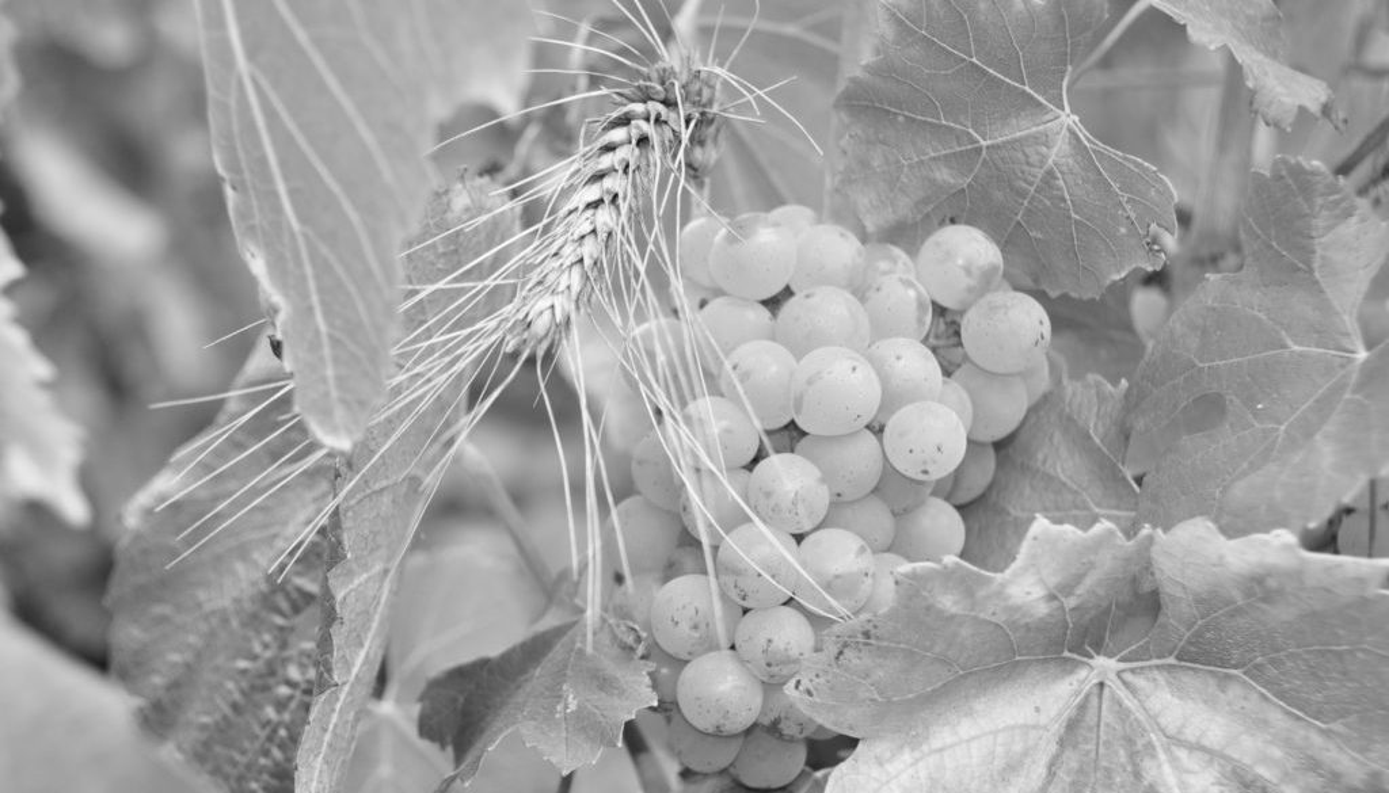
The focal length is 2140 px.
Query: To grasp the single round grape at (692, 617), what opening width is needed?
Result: 1.4 centimetres.
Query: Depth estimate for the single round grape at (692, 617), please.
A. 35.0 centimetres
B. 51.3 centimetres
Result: A
